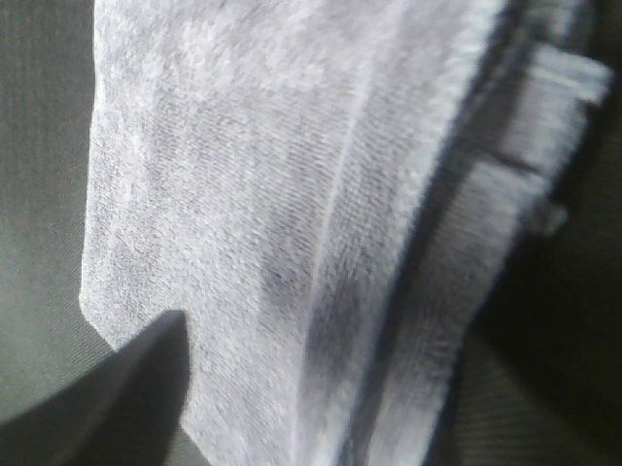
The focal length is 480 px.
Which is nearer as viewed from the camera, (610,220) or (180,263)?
(610,220)

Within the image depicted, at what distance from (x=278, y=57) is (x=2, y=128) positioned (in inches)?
10.08

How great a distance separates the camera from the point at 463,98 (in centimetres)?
9.0

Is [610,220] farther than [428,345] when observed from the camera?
No

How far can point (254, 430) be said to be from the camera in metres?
0.158

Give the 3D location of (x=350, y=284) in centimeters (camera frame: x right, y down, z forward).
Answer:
(0.9, 1.6, 11.5)

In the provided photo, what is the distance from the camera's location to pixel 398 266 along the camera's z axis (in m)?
0.106

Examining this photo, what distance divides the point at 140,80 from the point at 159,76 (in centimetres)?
1.2

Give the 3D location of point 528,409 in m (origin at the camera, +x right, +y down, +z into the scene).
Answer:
(0.035, 0.031, 0.079)

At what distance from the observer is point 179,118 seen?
157 millimetres

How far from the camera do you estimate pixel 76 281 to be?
10.76 inches

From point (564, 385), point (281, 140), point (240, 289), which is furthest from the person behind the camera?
point (240, 289)

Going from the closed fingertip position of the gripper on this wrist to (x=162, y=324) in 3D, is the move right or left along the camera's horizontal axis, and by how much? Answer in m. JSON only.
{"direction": "left", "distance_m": 0.032}

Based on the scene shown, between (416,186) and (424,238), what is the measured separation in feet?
0.039

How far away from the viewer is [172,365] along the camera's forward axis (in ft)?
0.345

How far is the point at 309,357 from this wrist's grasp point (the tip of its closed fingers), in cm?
1.2

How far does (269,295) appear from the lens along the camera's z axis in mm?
140

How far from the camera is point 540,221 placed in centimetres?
9.4

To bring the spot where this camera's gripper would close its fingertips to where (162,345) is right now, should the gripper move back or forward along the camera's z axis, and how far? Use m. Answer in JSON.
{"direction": "back", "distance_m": 0.021}

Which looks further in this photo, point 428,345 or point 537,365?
point 428,345

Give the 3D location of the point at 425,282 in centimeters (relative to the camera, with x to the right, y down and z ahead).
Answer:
(2.5, 1.4, 10.5)

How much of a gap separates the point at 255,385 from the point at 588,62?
12.4cm

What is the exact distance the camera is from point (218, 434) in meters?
0.173

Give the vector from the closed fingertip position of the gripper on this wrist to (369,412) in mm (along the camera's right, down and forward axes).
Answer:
(14, 17, 1)

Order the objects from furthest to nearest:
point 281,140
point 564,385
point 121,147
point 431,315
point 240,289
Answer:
point 121,147, point 240,289, point 281,140, point 431,315, point 564,385

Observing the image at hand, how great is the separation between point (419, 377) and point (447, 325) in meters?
0.016

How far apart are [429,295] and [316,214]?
3.4 centimetres
